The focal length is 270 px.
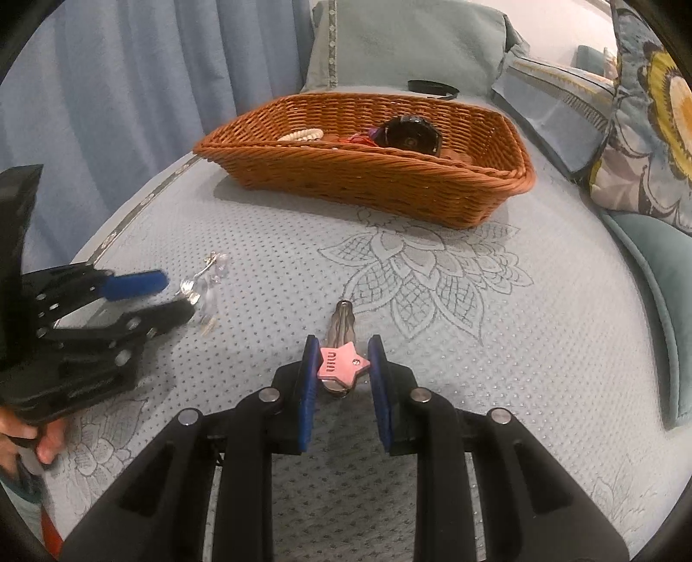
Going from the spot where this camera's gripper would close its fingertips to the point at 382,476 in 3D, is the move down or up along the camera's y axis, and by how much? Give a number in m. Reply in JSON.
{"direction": "down", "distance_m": 0.048}

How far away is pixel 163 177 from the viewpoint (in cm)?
37.3

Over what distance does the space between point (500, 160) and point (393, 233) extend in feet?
0.384

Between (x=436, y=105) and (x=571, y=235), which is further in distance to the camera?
(x=436, y=105)

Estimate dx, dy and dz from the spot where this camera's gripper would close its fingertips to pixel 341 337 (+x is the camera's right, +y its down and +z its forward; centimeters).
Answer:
(-0.3, -0.9, 0.0)

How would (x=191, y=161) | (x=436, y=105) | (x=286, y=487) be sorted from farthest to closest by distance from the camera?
(x=191, y=161), (x=436, y=105), (x=286, y=487)

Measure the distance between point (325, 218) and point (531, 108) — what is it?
0.645 metres

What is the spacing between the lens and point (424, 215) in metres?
0.191

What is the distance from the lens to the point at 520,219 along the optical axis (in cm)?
20.0

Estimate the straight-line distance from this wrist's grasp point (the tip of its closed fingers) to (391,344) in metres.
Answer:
0.024

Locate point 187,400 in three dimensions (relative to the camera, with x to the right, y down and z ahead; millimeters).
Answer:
(-87, 67, 119)

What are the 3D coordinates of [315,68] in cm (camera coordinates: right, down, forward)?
(-12.1, -87.7, 83.8)

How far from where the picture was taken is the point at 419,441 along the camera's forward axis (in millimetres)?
66

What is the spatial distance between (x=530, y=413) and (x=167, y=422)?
197 millimetres

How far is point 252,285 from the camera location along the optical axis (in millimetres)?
168

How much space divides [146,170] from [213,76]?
34.4cm

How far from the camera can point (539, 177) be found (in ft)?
0.885

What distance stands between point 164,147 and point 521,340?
2.568ft

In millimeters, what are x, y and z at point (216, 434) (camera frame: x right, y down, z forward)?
(-38, 46, 63)

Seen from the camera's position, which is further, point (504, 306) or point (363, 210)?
point (363, 210)

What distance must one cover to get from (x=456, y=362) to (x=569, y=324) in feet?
0.318

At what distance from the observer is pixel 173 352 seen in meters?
0.138

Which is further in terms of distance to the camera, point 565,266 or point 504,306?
point 565,266

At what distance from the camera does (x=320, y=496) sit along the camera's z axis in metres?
0.088

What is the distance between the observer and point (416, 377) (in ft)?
0.398

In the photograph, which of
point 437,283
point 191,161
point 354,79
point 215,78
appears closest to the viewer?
point 437,283

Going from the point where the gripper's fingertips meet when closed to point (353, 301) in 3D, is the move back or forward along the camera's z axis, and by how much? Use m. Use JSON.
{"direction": "forward", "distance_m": 0.025}
